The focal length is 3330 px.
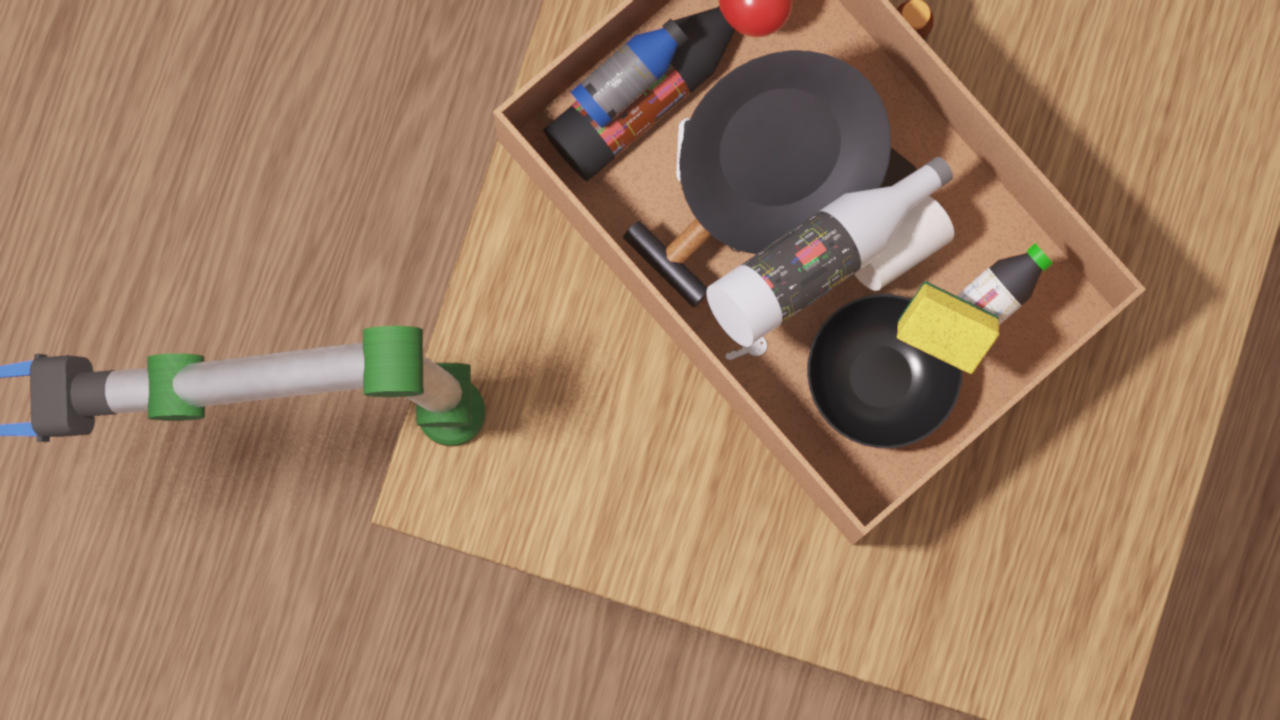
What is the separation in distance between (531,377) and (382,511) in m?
0.222

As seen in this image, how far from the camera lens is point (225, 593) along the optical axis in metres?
4.514

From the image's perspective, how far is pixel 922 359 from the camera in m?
3.689

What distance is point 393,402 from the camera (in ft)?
14.918

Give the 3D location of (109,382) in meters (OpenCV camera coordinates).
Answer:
(-0.541, 0.023, 3.390)

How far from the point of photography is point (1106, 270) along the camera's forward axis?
3.601 m

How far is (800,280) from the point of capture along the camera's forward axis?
3.495 metres

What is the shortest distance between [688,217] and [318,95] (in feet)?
3.394

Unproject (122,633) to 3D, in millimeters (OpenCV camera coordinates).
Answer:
(-701, 371, 4506)

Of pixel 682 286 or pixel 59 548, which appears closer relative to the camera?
pixel 682 286

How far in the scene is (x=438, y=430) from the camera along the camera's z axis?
3.650 meters

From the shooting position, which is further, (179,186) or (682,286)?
(179,186)

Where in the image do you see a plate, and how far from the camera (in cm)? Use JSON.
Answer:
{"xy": [781, 146], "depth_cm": 356.4}

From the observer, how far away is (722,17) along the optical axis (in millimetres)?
3683

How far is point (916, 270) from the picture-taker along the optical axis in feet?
12.171

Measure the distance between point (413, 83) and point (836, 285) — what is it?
1221 mm

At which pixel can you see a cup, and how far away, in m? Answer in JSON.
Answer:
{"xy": [909, 244], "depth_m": 3.606}

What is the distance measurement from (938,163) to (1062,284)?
0.231 m
